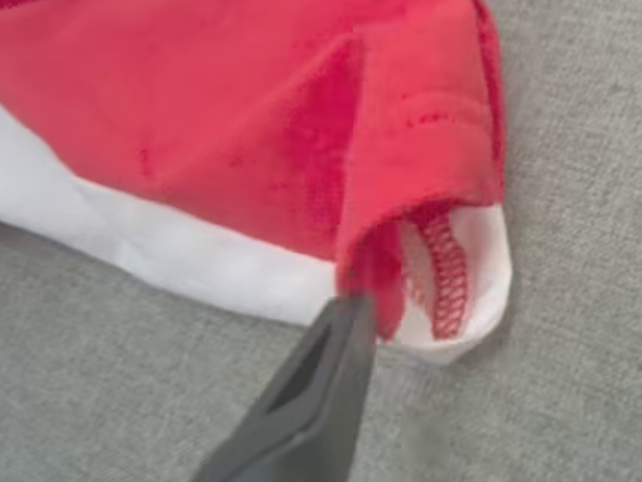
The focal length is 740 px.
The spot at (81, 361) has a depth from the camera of 17.1 centimeters.
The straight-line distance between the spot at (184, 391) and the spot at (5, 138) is 8.0 centimeters.
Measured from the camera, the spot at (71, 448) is 16.2 centimeters away.
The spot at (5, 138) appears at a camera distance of 19.6 centimeters.
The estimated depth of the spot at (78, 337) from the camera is 17.5 centimeters.
